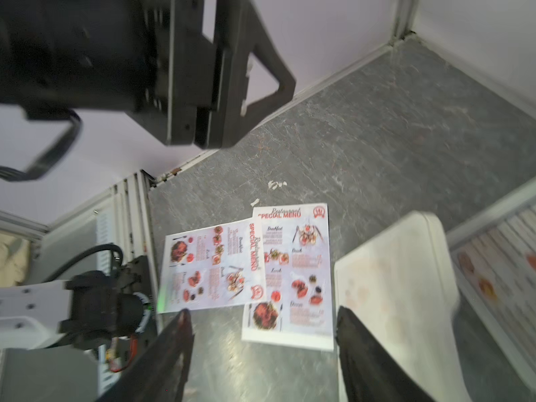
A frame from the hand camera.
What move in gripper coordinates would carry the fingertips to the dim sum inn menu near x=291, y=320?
right by 1.6 inches / down by 8.8 inches / forward by 6.5 inches
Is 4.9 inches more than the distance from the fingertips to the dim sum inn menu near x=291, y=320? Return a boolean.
false
